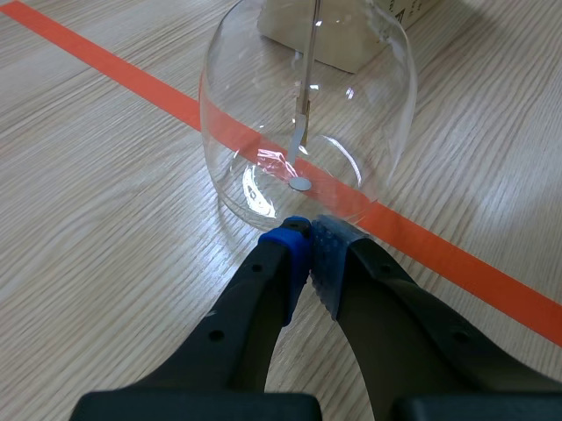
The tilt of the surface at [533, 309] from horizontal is 1 degree.
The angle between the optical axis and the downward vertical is 34 degrees.
